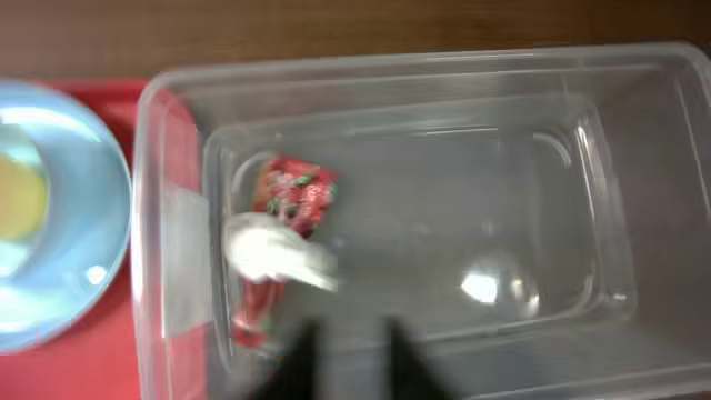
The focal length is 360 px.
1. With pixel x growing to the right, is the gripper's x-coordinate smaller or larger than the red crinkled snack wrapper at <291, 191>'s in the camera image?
larger
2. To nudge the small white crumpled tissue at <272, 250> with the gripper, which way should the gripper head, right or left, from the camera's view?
left
